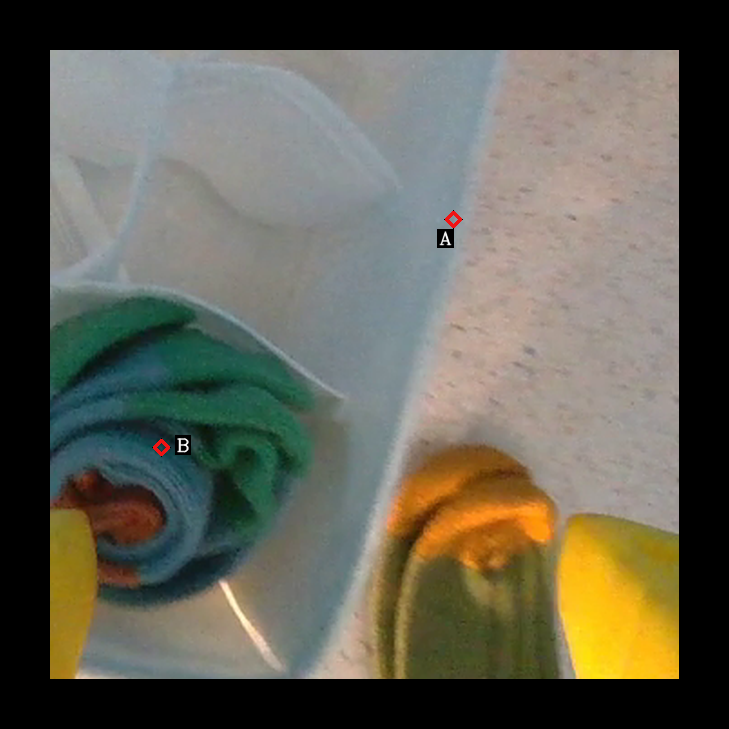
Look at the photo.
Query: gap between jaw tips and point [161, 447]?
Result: Approximately 2.8 inches.
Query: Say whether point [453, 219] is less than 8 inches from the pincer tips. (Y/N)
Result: Y.
